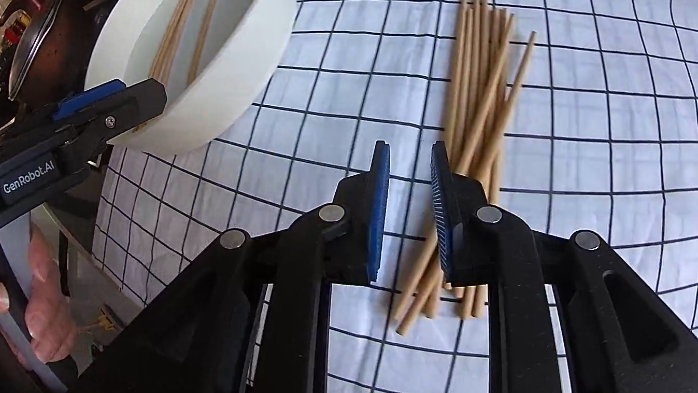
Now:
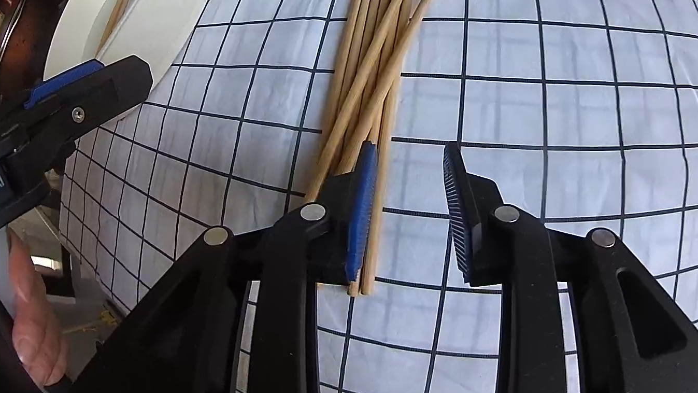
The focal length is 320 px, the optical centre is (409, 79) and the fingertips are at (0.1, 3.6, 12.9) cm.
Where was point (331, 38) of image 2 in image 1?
[435, 97]
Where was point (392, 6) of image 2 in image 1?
[495, 73]
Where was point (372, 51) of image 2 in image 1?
[481, 113]
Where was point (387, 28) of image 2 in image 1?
[492, 93]
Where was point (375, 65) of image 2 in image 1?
[484, 126]
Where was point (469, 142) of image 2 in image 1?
[557, 190]
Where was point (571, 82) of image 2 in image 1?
[629, 141]
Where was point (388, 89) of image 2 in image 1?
[497, 148]
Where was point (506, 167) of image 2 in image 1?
[584, 210]
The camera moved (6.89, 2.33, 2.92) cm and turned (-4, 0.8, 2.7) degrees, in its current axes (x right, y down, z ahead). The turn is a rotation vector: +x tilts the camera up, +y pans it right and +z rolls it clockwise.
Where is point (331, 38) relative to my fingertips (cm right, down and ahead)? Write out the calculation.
Same point in image 1: (435, 97)
Lens distortion: small
Without the rotation = (435, 97) rotated by (4, -0.8, -2.7) degrees = (431, 74)
Disparity in x = 431 − 331 = 100 px
Pixels from centre = 431 − 409 = 22 px
Depth = (focal length × move right − pixels from centre × move ahead) ÷ disparity = (320 × 6.89 − 22 × 2.92) ÷ 100 = (2204.8 − 64.24) ÷ 100 = 2140.56 ÷ 100 = 21.4 cm
Right of the camera ≈ -5.4 cm
Down from the camera ≈ -2.9 cm
Offset = (right, down, depth) − fingertips = (-5.4, -2.9, 21.4) − (0.1, 3.6, 12.9) = (-5.5, -6.5, 8.5) cm
If I closed now, would that point be between the fingertips? no
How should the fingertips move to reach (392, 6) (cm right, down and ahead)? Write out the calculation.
Same point in image 1: (495, 73)
Lens distortion: small
Without the rotation = (495, 73) rotated by (4, -0.8, -2.7) degrees = (490, 47)
Disparity in x = 490 − 392 = 98 px
Pixels from centre = 490 − 409 = 81 px
Depth = (focal length × move right − pixels from centre × move ahead) ÷ disparity = (320 × 6.89 − 81 × 2.92) ÷ 98 = (2204.8 − 236.52) ÷ 98 = 1968.28 ÷ 98 = 20.1 cm
Right of the camera = (x − centre x) × depth ÷ focal length = (392 − 409) × 20.1 ÷ 320 = -1.1 cm
Down from the camera = (y − centre y) × depth ÷ focal length = (6 − 79) × 20.1 ÷ 320 = -4.6 cm
Offset = (right, down, depth) − fingertips = (-1.1, -4.6, 20.1) − (0.1, 3.6, 12.9) = (-1.2, -8.2, 7.2) cm
If I closed now, would that point be between the fingertips? no
